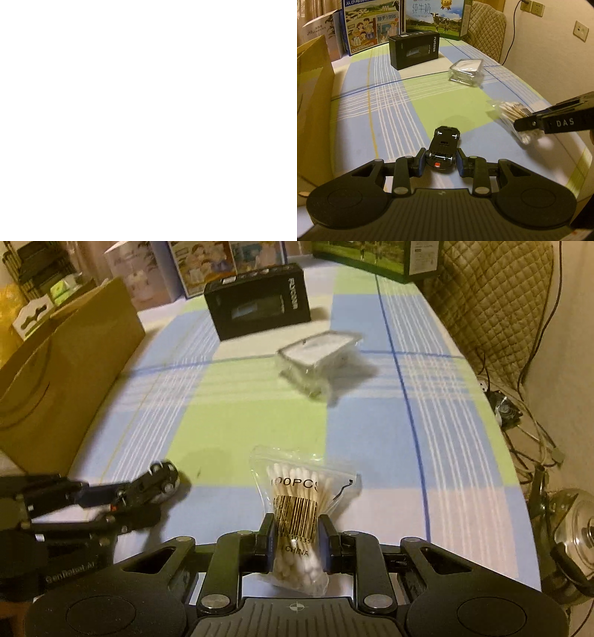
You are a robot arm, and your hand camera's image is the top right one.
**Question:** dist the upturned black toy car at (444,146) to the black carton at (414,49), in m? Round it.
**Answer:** 0.26 metres

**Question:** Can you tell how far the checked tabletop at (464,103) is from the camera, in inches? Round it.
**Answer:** 10 inches

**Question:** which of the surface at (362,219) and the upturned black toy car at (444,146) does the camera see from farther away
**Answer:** the upturned black toy car at (444,146)

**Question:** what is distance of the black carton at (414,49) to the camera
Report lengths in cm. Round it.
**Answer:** 30 centimetres

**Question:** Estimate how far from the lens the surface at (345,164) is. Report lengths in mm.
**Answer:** 147 millimetres

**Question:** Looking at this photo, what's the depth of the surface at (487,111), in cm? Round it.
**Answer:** 24 centimetres

